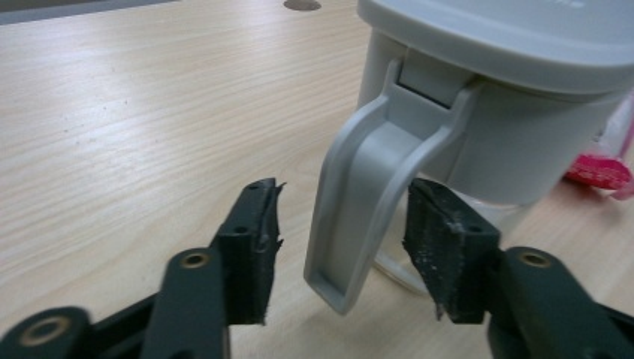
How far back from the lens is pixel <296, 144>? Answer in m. 0.220 m.
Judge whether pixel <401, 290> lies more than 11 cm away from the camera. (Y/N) Y.
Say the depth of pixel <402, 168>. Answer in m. 0.078 m.
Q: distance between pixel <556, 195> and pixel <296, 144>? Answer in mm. 168 mm.
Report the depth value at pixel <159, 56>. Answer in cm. 29.8 cm.
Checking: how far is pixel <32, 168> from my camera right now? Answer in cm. 18.6 cm.
